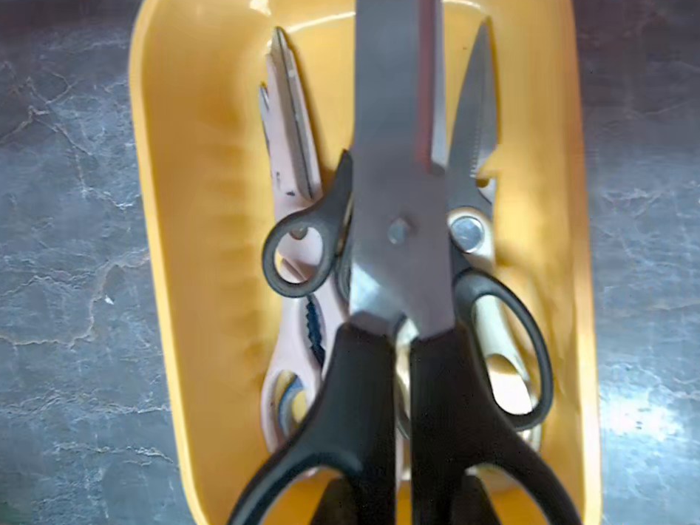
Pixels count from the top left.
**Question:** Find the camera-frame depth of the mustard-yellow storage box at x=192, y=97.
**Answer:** 22.1 centimetres

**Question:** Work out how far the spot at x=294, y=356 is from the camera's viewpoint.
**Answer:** 24.9 centimetres

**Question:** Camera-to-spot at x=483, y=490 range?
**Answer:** 8.5 centimetres

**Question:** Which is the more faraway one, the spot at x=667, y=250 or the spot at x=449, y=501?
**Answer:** The spot at x=667, y=250

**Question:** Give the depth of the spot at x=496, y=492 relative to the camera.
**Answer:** 15.1 centimetres

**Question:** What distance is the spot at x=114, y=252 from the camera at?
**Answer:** 29.8 centimetres

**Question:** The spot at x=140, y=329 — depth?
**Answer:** 30.1 centimetres

